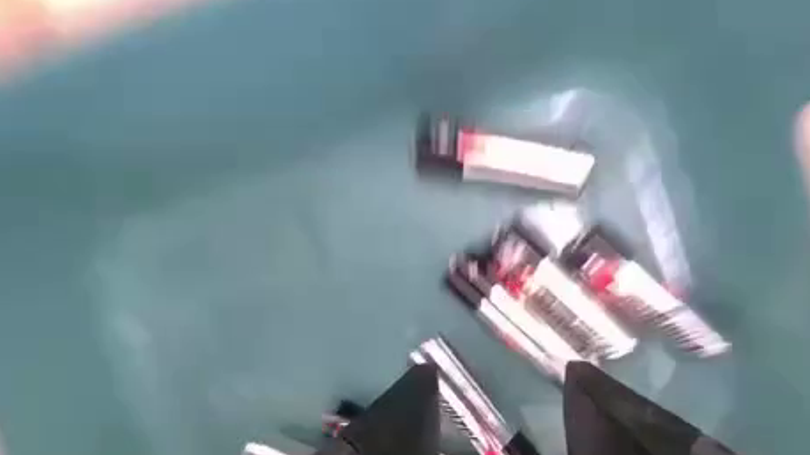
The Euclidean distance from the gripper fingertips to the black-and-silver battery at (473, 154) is 8.0 centimetres.
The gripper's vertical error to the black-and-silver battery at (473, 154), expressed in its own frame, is 3.5 centimetres up.
